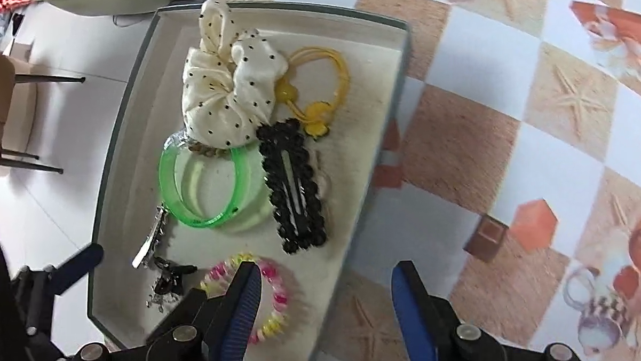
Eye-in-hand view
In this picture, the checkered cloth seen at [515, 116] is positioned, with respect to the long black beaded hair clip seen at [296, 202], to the right.
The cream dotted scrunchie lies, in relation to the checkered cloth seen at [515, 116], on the left side of it in the image.
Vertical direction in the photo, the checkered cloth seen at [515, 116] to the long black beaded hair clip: down.
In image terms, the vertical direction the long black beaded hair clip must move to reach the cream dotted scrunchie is up.
